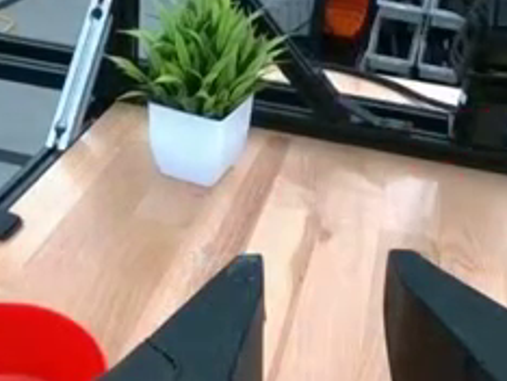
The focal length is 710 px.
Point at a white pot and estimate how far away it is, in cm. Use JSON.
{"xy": [196, 143], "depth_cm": 55.7}
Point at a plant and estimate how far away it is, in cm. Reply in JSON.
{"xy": [211, 57], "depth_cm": 51.8}
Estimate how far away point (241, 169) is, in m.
0.61
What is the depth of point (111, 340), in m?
0.42
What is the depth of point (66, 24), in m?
2.84
